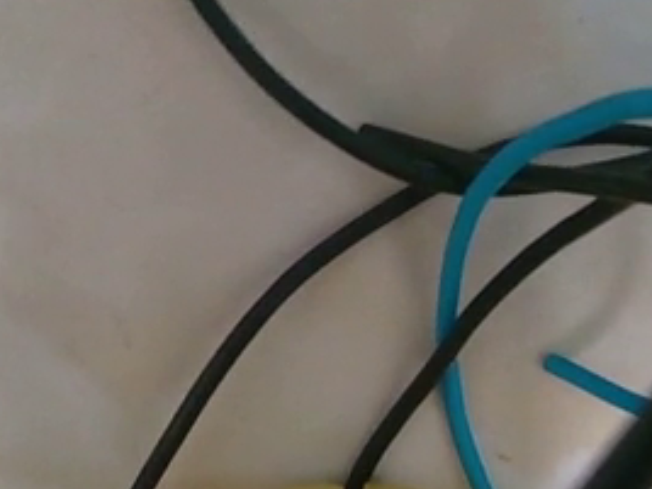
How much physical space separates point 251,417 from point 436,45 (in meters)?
0.036

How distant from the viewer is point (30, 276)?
0.080 m

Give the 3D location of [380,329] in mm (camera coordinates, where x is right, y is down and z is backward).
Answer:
(5, 7, -84)

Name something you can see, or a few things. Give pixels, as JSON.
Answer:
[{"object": "blue cable", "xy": [606, 110]}, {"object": "black cable", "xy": [232, 40]}]

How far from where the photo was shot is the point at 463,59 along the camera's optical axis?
0.249 feet

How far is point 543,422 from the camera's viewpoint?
0.288 ft

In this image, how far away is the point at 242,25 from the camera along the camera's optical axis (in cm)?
7.4

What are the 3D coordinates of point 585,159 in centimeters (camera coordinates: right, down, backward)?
(2.2, -0.7, -7.9)

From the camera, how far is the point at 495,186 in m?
0.078

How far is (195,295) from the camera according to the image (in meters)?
0.082

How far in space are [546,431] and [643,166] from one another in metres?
0.027

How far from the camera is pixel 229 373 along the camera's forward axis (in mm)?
85

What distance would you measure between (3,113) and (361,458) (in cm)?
4.3

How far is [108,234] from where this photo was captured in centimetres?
8.0
